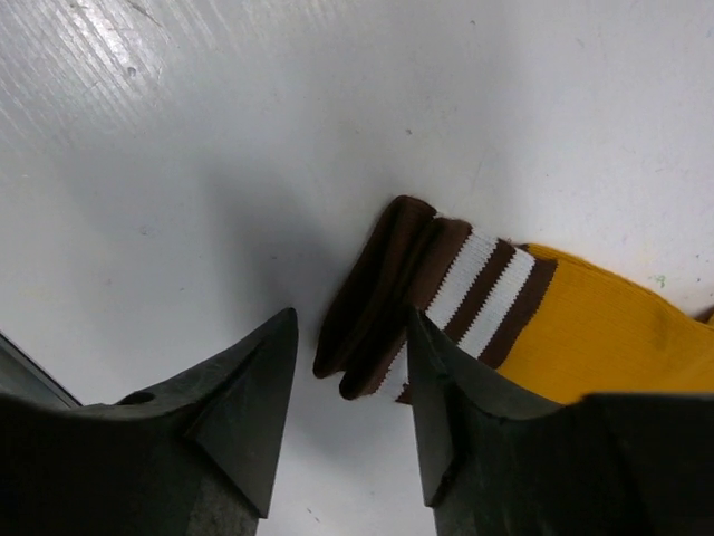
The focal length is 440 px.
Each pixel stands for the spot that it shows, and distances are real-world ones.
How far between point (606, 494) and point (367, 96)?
11.8cm

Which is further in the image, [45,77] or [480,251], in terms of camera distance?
[480,251]

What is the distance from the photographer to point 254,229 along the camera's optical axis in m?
0.136

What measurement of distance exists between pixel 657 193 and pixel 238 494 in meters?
0.173

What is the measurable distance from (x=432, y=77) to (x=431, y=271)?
0.201 feet

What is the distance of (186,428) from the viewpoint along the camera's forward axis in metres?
0.062

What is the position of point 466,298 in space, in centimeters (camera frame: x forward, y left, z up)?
(15.9, -3.6, -1.2)

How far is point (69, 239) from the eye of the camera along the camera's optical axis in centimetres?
12.5

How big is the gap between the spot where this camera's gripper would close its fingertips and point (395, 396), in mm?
46

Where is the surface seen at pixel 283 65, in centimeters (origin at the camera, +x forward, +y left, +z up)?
(11.9, 2.3, 5.5)

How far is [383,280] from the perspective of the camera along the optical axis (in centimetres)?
14.9

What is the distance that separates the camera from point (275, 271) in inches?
5.65

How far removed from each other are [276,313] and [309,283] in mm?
16

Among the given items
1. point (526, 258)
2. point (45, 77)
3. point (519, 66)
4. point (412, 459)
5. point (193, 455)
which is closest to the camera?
point (193, 455)

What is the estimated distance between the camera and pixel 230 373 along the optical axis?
90 millimetres

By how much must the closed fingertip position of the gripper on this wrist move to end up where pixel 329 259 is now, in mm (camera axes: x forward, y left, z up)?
(-3, 7, 21)

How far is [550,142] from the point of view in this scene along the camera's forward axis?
0.147 m

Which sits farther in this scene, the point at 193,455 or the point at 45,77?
the point at 45,77

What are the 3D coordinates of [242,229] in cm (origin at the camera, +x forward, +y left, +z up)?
(13.5, 3.8, 1.1)

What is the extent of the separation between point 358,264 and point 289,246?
0.024 m

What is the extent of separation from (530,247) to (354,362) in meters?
0.077

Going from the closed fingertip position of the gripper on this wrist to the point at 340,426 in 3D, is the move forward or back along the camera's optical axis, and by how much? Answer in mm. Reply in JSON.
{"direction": "forward", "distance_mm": 28}

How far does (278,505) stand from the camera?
18.8 centimetres

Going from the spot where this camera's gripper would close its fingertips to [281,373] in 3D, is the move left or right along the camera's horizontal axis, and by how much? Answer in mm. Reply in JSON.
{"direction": "left", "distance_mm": 18}

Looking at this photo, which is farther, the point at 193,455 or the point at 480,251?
the point at 480,251

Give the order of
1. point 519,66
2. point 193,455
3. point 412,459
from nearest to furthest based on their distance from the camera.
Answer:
point 193,455 < point 519,66 < point 412,459

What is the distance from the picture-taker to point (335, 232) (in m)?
0.143
